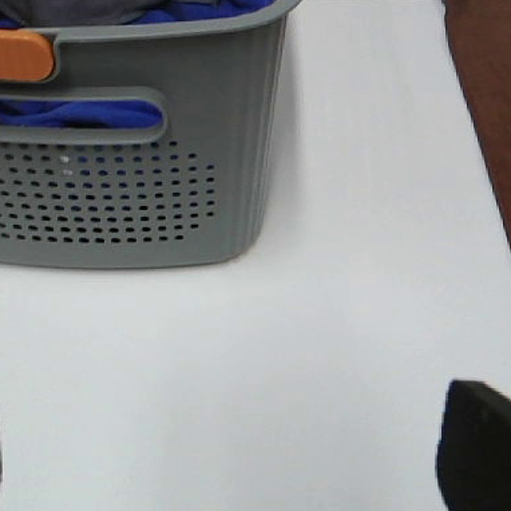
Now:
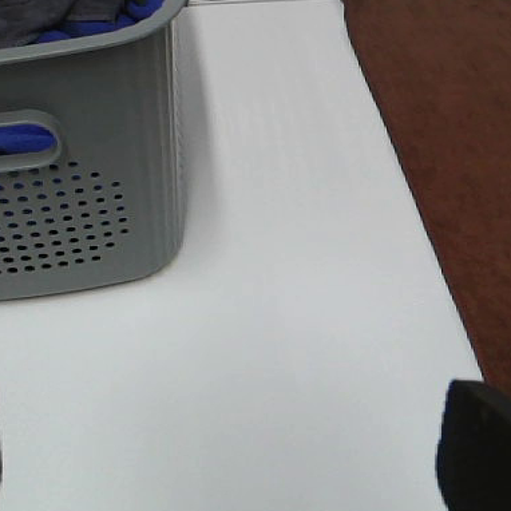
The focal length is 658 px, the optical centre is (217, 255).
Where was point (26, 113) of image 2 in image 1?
[138, 90]
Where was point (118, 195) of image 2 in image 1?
[210, 179]
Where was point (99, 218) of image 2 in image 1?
[188, 199]
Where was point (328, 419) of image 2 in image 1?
[392, 422]
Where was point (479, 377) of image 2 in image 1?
out of view
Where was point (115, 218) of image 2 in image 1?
[204, 200]
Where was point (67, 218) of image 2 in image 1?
[159, 196]
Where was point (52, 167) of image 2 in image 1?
[153, 145]
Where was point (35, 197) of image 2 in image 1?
[133, 172]
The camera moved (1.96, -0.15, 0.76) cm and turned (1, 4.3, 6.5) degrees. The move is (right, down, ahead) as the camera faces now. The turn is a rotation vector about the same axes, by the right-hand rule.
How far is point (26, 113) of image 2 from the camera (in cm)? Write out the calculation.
Same point in image 1: (138, 90)
Lens distortion: small
With the camera's turn undone = (138, 90) rotated by (-1, -4.3, -6.5) degrees = (70, 113)
Disparity in x = 70 - 26 = 44 px
Pixels from centre = 70 - 217 = -147 px
Depth = (focal length * move right - pixels from centre * move ahead) / disparity = (658 * 1.96 - (-147) * 0.76) / 44 = (1289.68 - (-111.72)) / 44 = 1401.4 / 44 = 31.9 cm
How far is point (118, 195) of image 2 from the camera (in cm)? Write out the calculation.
Same point in image 1: (210, 179)
Lens distortion: small
With the camera's turn undone = (210, 179) rotated by (-1, -4.3, -6.5) degrees = (153, 194)
Disparity in x = 153 - 118 = 35 px
Pixels from centre = 153 - 217 = -64 px
Depth = (focal length * move right - pixels from centre * move ahead) / disparity = (658 * 1.96 - (-64) * 0.76) / 35 = (1289.68 - (-48.64)) / 35 = 1338.32 / 35 = 38.2 cm
